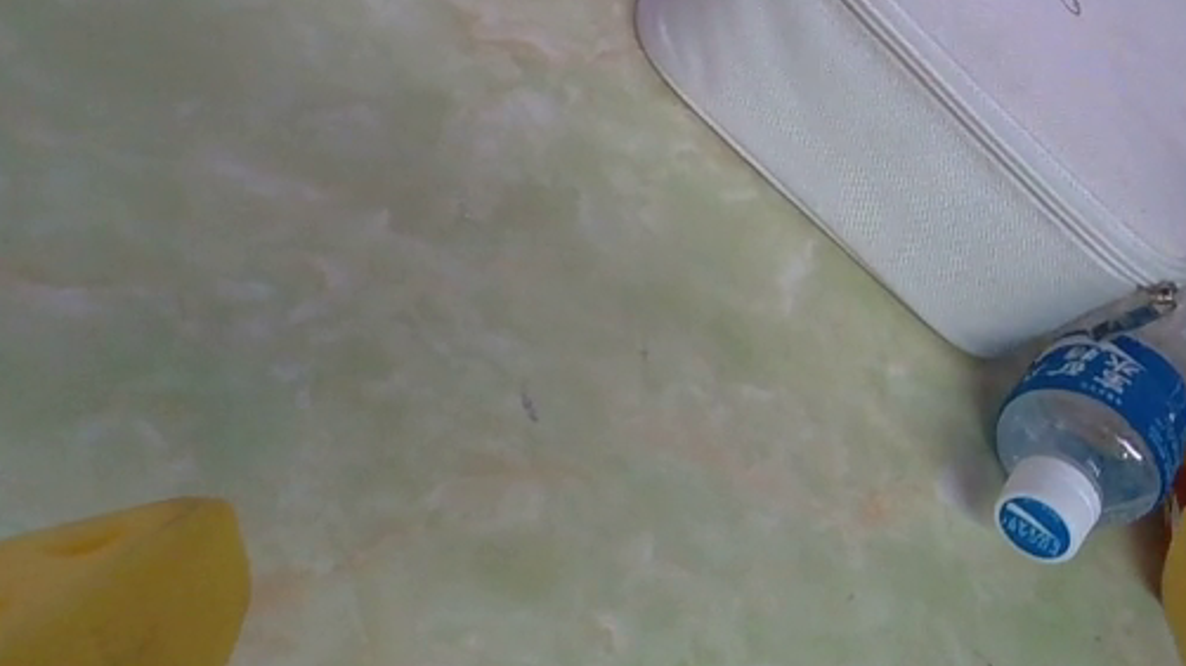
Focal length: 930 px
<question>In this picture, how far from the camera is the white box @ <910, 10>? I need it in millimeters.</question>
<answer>311</answer>
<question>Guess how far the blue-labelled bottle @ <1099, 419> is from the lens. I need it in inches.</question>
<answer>12.9</answer>
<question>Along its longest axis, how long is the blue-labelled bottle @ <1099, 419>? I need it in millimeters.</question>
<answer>103</answer>
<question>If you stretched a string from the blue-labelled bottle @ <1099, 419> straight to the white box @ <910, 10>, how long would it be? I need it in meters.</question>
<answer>0.159</answer>
